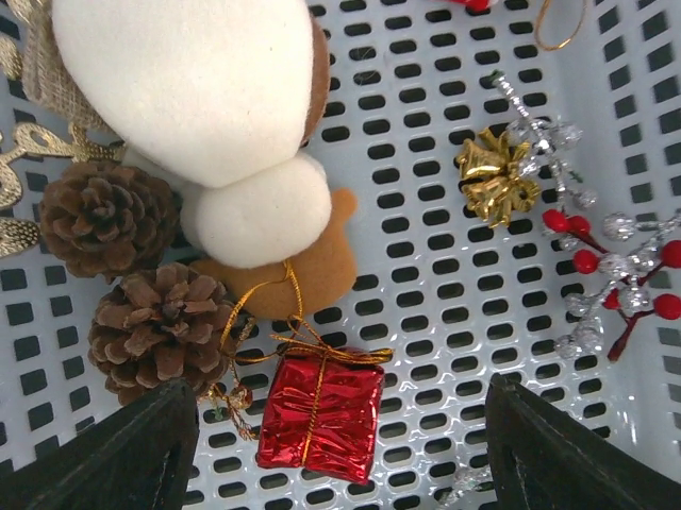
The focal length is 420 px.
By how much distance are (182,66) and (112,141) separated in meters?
0.04

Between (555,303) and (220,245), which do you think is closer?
(220,245)

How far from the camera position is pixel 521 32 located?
0.16 metres

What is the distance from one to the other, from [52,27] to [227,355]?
0.11 metres

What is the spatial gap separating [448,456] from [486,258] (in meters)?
0.08

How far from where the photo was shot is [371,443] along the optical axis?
4.71 inches

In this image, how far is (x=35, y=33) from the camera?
121mm

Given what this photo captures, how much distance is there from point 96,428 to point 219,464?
0.335 ft

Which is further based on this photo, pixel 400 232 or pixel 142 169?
pixel 400 232

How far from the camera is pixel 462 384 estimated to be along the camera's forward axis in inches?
6.40

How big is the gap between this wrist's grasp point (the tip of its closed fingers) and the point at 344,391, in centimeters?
2.6

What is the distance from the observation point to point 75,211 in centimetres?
10.9

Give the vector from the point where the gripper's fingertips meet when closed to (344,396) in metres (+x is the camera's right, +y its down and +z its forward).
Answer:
(0.000, 0.007, 0.025)

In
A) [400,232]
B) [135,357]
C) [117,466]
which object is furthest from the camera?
[400,232]

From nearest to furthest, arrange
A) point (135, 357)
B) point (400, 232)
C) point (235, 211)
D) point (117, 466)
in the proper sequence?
point (117, 466)
point (135, 357)
point (235, 211)
point (400, 232)

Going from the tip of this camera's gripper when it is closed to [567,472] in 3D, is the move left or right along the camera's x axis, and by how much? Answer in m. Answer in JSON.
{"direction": "right", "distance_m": 0.034}

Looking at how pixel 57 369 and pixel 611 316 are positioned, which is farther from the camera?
pixel 611 316

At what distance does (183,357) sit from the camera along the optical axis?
0.406 feet

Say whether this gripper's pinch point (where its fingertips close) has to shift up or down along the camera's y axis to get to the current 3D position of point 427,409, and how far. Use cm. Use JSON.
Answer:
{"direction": "down", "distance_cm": 2.5}

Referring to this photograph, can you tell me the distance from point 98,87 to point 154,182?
3.1 centimetres

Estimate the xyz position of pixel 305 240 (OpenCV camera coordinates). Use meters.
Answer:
(-0.012, -0.006, 0.144)

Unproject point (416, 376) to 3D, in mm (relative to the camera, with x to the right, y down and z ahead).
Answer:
(29, 46, 161)

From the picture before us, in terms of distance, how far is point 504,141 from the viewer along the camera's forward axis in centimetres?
15.9

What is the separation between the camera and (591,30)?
153 mm

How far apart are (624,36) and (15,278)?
0.21 metres

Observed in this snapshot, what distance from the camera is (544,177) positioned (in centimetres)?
16.3

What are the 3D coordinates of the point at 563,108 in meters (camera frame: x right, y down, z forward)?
(0.088, -0.059, 0.163)
